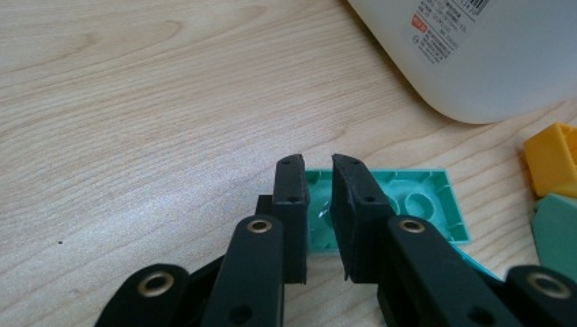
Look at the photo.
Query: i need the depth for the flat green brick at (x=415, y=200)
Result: 11.2 cm.
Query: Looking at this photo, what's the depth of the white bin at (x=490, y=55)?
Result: 11.4 cm.
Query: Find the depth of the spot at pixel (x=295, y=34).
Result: 17.0 cm.
